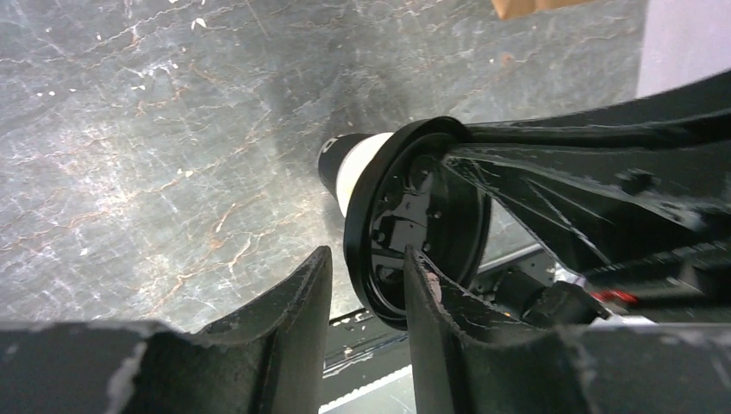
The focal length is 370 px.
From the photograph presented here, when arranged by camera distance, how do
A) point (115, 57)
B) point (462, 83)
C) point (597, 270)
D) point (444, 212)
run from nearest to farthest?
point (597, 270), point (444, 212), point (115, 57), point (462, 83)

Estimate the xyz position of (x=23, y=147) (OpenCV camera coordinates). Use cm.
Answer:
(-26.9, -4.7, 28.5)

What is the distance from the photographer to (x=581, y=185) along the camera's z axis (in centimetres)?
12.3

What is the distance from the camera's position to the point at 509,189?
0.521 ft

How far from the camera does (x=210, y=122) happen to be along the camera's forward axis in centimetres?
33.4

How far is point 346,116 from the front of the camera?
38.5 centimetres

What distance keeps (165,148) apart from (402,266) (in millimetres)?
264

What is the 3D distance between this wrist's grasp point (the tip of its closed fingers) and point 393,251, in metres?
0.016

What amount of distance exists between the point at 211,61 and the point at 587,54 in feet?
1.552

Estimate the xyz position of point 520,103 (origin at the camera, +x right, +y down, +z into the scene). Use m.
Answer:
(0.190, -0.133, 0.475)

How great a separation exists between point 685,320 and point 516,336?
0.321 ft

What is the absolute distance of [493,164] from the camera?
0.501ft

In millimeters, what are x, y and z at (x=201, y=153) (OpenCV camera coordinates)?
(-155, -50, 338)

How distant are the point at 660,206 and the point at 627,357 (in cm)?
9.3

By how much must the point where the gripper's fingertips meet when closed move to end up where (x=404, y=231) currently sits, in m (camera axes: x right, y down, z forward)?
(0.017, -0.008, 0.015)

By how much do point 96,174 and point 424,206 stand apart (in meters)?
0.292

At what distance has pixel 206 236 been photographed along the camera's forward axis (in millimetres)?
362

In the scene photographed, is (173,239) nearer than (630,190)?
No

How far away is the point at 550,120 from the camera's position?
0.141m

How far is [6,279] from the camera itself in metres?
0.306

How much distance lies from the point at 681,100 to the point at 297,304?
0.128m

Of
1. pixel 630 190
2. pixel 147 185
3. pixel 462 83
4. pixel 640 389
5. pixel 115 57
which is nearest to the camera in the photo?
pixel 640 389

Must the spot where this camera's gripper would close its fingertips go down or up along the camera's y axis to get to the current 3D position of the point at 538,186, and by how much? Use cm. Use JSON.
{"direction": "up", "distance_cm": 2.7}

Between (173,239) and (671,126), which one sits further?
(173,239)

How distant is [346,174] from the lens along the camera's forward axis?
282mm

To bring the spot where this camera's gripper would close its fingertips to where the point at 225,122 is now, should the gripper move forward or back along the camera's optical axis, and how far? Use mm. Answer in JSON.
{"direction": "forward", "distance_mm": 190}

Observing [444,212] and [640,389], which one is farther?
[444,212]
